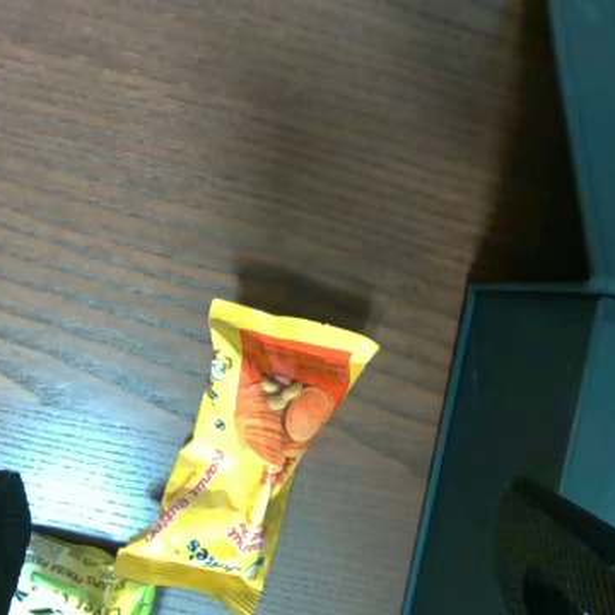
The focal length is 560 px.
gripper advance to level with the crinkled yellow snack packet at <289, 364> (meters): 0.099
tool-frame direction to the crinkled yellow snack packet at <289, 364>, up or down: down
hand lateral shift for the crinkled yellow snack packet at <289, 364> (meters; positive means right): +0.012
